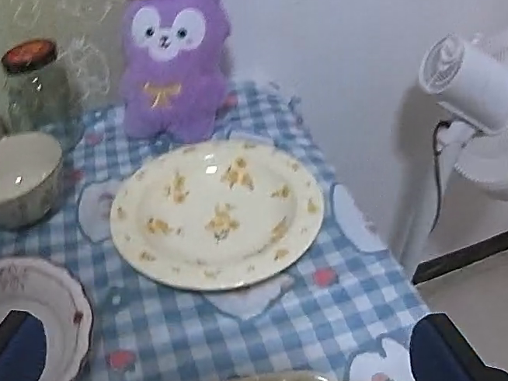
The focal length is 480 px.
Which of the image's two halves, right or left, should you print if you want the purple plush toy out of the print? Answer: right
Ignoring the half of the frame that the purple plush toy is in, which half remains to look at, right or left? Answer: right
